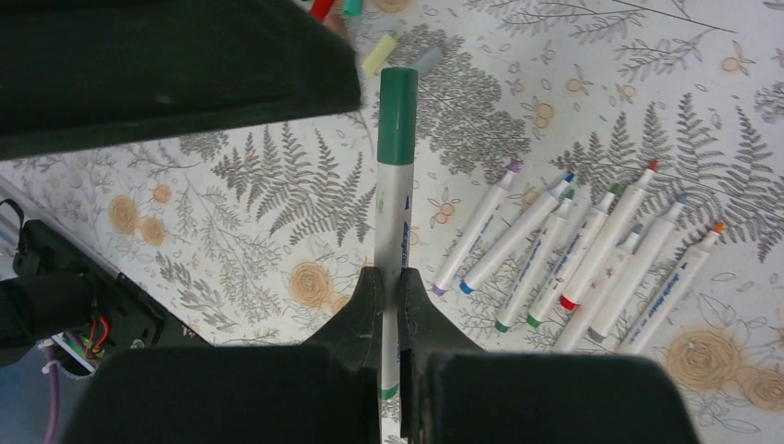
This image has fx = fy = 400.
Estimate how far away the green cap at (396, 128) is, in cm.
12.4
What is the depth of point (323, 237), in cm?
33.2
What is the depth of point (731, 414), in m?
0.261
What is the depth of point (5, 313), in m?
0.326
